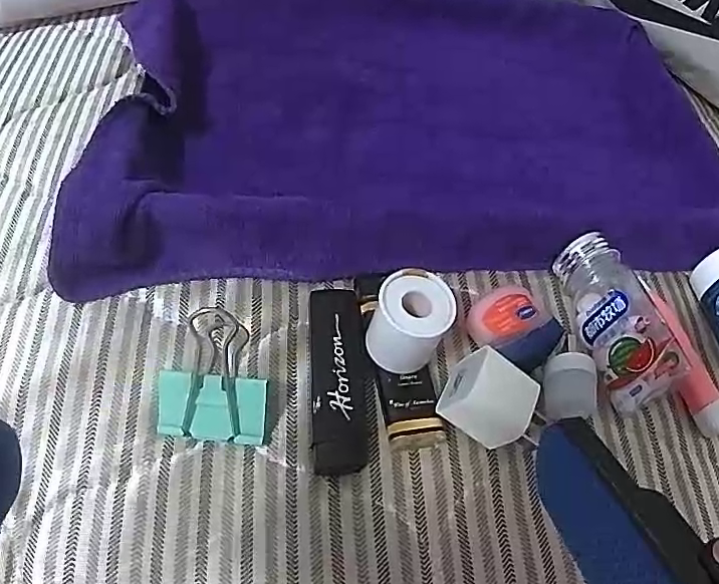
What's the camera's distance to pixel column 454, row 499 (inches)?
Roughly 9 in

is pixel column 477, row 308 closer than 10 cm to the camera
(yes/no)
No

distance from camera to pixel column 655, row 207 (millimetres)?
Roughly 278 mm

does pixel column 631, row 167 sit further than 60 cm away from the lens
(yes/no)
No

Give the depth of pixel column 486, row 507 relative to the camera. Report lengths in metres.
Roughly 0.22 m

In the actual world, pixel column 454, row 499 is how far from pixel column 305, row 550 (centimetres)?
Roughly 6 cm

